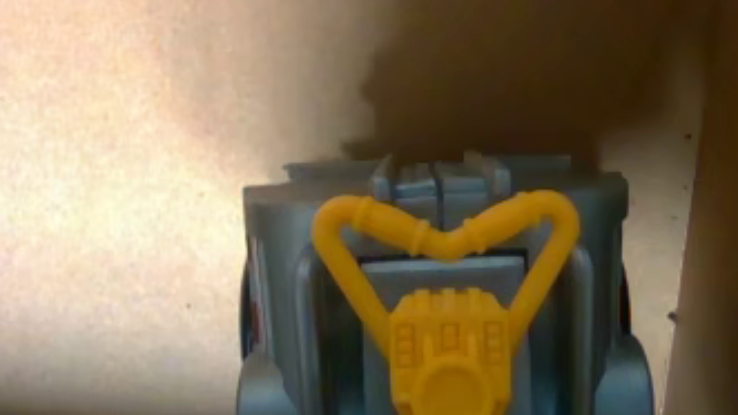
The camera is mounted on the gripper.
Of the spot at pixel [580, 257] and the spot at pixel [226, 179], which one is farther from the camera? spot at pixel [226, 179]
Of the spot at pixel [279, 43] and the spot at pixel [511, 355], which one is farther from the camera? spot at pixel [279, 43]
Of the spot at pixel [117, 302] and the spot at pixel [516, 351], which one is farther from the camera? spot at pixel [117, 302]
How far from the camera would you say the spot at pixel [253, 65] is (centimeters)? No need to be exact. 14
